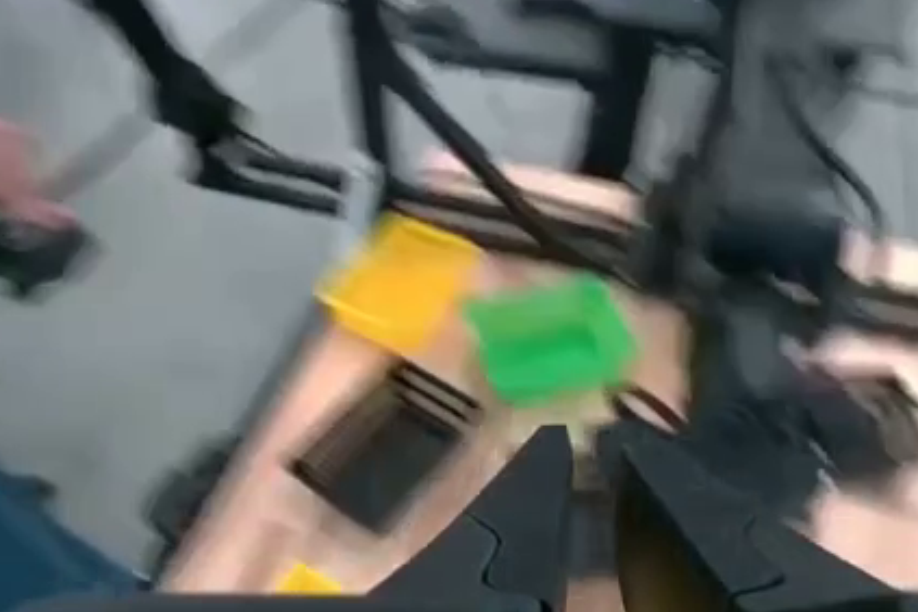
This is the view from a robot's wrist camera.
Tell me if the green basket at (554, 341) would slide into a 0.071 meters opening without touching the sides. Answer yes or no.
no
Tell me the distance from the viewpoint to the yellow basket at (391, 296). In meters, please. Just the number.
0.784
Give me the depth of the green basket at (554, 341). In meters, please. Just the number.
0.751
